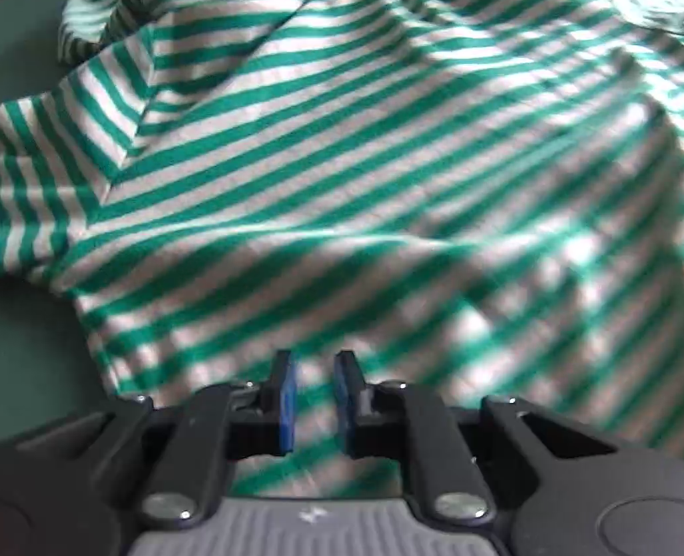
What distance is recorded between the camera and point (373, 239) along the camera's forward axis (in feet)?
0.660

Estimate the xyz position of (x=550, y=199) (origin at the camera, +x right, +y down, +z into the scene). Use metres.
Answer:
(0.102, -0.037, 0.224)

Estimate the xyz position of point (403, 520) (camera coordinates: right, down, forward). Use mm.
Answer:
(9, 33, 61)

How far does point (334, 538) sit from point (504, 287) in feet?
0.503

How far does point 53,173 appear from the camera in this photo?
245mm

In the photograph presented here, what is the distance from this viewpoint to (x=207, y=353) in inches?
7.60

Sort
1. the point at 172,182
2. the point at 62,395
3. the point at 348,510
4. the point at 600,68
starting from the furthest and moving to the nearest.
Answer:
the point at 600,68, the point at 172,182, the point at 62,395, the point at 348,510

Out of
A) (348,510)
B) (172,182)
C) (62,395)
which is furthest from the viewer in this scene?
(172,182)

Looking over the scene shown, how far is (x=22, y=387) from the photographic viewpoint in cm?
19.1

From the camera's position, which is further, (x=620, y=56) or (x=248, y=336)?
(x=620, y=56)

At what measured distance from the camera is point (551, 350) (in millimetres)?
185

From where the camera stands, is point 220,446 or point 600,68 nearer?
point 220,446

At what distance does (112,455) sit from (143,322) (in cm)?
13.6

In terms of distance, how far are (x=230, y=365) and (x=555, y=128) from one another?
0.211m

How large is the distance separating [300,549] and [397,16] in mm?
321

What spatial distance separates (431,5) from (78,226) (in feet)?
0.889

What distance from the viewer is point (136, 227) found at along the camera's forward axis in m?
0.220

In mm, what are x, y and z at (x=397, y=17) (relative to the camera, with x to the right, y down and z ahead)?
(40, -173, 296)

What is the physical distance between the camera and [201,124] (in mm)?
247

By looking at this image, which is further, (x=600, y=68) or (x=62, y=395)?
(x=600, y=68)

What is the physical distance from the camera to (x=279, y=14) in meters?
0.284

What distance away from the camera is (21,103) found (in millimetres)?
260

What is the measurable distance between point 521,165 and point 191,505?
0.225 metres
